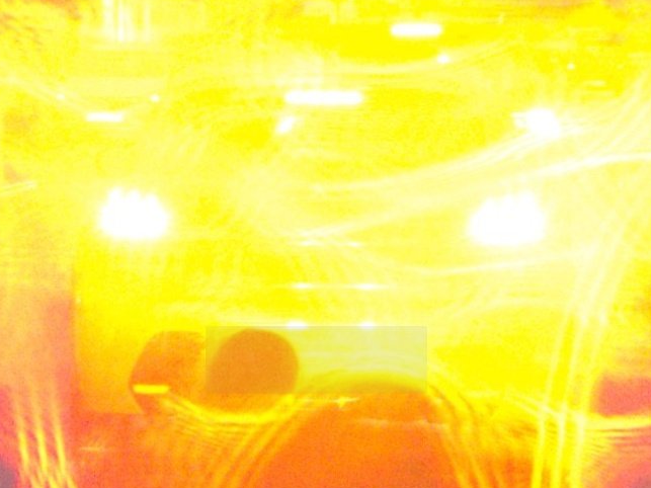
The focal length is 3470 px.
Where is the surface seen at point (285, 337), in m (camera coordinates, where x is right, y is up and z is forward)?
(-0.13, -0.30, 11.13)

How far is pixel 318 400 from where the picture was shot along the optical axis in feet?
36.5

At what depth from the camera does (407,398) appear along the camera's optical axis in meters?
11.1

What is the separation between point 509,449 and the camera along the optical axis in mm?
11152

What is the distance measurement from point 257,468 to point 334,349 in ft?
1.46

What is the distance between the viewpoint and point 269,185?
11139 millimetres

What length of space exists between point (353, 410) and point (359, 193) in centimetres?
69

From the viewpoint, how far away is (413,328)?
438 inches

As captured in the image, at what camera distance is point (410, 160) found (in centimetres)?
1128

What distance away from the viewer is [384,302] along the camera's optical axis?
440 inches

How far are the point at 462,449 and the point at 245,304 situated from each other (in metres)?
0.83

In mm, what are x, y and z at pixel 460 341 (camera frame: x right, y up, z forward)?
(429, -310, 11129)

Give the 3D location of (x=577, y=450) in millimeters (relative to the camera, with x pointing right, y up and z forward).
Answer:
(814, -661, 11278)

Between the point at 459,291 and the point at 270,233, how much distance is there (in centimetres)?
63

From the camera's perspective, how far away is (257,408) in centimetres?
1112

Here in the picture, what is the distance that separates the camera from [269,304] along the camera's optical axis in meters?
11.2

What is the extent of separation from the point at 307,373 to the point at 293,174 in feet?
2.06

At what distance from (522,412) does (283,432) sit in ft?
2.56
